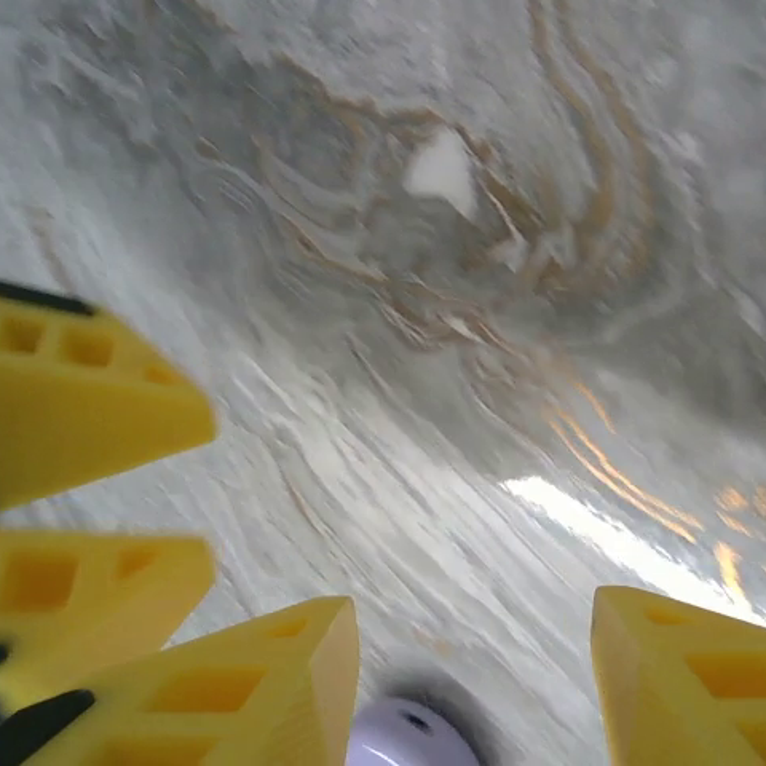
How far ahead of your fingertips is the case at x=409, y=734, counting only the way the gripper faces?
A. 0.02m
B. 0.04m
B.
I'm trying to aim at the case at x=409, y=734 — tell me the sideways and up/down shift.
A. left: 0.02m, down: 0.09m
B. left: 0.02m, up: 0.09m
A.
